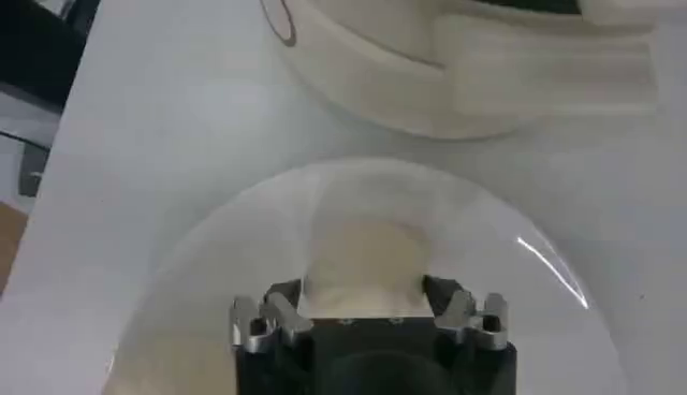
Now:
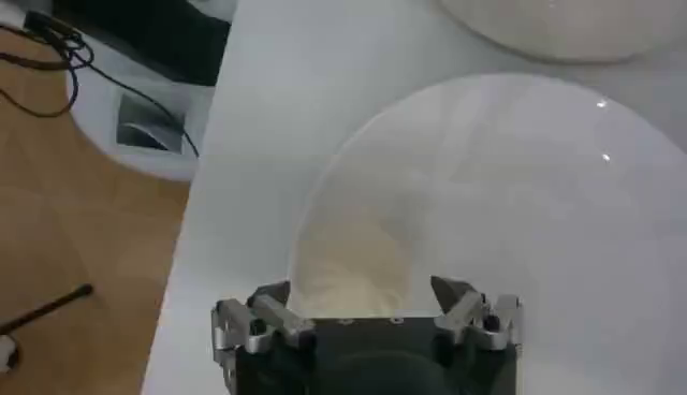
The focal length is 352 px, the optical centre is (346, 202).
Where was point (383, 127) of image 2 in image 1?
[225, 221]
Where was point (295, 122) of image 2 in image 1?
[137, 211]
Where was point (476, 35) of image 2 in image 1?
[342, 109]
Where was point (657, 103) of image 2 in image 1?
[529, 182]
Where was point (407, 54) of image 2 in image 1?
[267, 130]
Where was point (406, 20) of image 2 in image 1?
[267, 93]
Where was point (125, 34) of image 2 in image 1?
[16, 80]
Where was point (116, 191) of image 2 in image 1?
hidden
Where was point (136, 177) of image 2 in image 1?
hidden
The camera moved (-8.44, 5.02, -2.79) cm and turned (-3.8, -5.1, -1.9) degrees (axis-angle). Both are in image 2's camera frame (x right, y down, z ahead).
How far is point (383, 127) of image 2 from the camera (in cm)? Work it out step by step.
In image 1: (225, 221)
Lens distortion: small
Without the rotation = (225, 221) rotated by (3.8, 5.1, 1.9) degrees = (259, 194)
Shift in x = 259 - 383 = -124 px
Pixels from centre = 259 - 346 = -87 px
Depth = (focal length · move right - pixels from centre · move ahead) / shift = (352 · (-8.44) - (-87) · (-2.79)) / (-124) = (-2970.88 - 242.73) / (-124) = -3213.61 / (-124) = 25.9 cm
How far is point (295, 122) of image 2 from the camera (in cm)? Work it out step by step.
In image 1: (137, 211)
Lens distortion: small
Without the rotation = (137, 211) rotated by (3.8, 5.1, 1.9) degrees = (177, 182)
Shift in x = 177 - 295 = -118 px
Pixels from centre = 177 - 346 = -169 px
Depth = (focal length · move right - pixels from centre · move ahead) / shift = (352 · (-8.44) - (-169) · (-2.79)) / (-118) = (-2970.88 - 471.51) / (-118) = -3442.39 / (-118) = 29.2 cm
